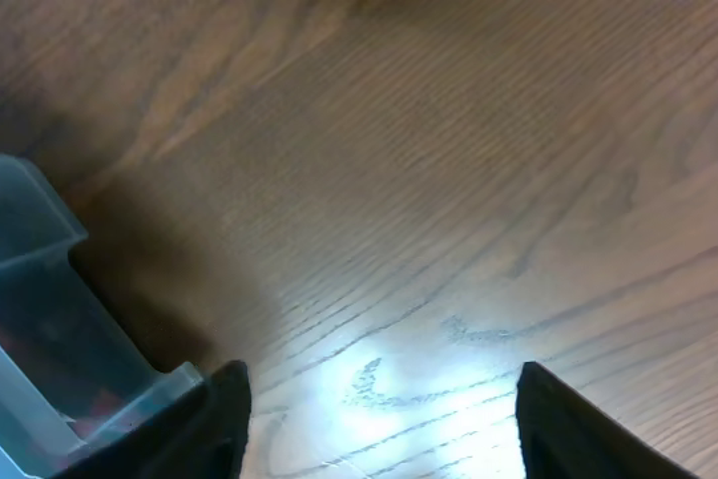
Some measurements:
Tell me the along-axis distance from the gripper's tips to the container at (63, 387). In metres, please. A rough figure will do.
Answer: 0.10 metres.
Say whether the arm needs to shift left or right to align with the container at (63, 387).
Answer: Left.
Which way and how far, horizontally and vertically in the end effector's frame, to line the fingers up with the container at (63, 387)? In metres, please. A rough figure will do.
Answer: 0.17 metres left, 0.09 metres down.
